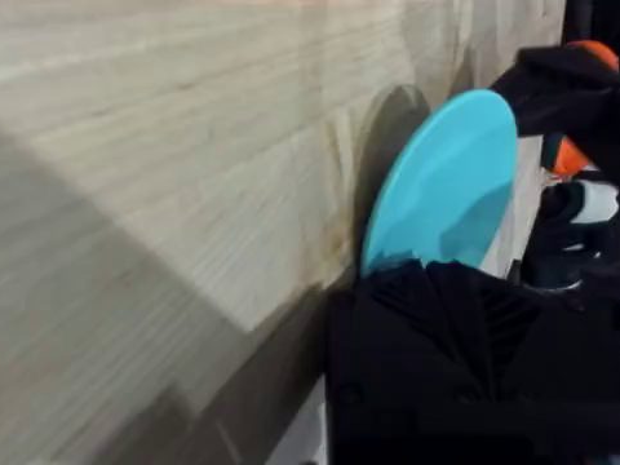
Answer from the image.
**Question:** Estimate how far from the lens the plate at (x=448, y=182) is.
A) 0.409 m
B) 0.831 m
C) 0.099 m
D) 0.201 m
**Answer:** D) 0.201 m

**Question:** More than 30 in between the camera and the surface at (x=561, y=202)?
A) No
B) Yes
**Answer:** B) Yes

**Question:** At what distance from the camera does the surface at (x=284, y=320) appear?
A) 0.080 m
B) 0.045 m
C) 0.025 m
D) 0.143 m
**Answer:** D) 0.143 m

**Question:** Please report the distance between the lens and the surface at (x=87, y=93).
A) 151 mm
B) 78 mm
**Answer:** B) 78 mm

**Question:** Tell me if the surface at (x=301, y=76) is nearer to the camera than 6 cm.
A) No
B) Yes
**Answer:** A) No

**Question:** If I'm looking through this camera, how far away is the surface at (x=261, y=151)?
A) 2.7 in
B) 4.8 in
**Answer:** B) 4.8 in

